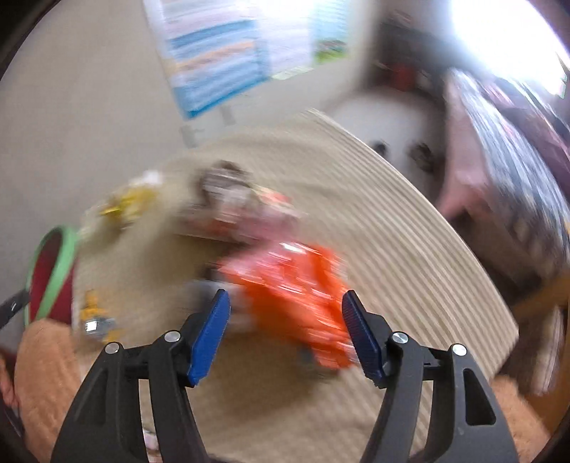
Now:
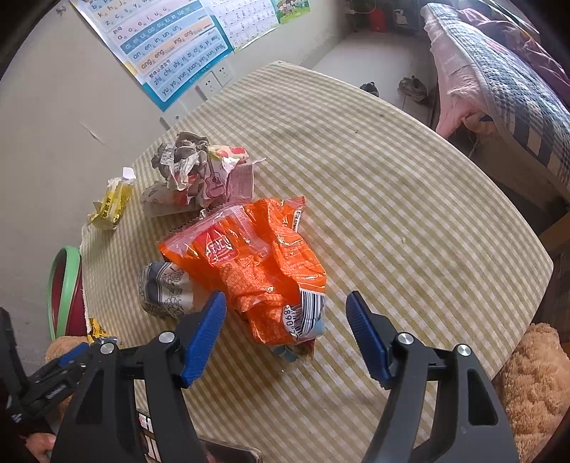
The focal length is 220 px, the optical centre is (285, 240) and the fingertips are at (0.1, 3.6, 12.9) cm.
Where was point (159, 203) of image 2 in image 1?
[191, 224]
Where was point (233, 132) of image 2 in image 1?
[266, 173]
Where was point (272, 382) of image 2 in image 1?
[280, 405]
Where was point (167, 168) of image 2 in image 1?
[212, 195]
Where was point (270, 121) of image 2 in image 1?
[303, 173]
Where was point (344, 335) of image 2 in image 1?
[350, 371]
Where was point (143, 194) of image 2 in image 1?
[173, 209]
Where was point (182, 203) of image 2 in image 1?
[215, 231]
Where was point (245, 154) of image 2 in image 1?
[289, 204]
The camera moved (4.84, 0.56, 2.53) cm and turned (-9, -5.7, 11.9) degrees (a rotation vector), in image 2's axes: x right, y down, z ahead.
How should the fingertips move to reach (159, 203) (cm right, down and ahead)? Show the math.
Match in image 1: (191, 224)
Lens distortion: too large to triangulate
Depth by eye ~ 19.9 cm
Right of the camera ~ -13.1 cm
Down from the camera ~ -3.8 cm
Offset = (right, down, depth) - fingertips = (-13.1, -3.8, 19.9) - (0.1, 3.6, 12.9) = (-13.2, -7.4, 7.0) cm
Would the fingertips close on that exact spot? no
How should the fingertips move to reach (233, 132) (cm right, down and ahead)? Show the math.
Match in image 1: (266, 173)
Lens distortion: too large to triangulate
Depth by eye ~ 26.0 cm
Right of the camera ~ -6.9 cm
Down from the camera ~ -14.3 cm
Offset = (right, down, depth) - fingertips = (-6.9, -14.3, 26.0) - (0.1, 3.6, 12.9) = (-7.0, -17.9, 13.1) cm
Would the fingertips close on that exact spot? no
